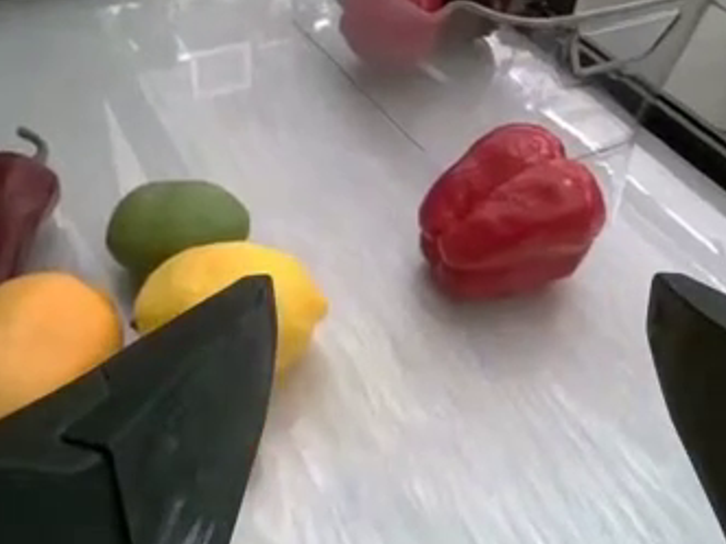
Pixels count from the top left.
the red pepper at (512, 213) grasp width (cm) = 7.8
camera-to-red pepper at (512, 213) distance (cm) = 29.5
